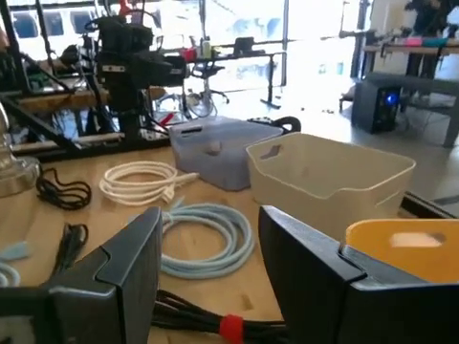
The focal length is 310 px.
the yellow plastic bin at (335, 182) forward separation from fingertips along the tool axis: 36.4cm
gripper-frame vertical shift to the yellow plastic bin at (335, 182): Down 13.7cm
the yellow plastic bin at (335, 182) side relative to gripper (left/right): Right
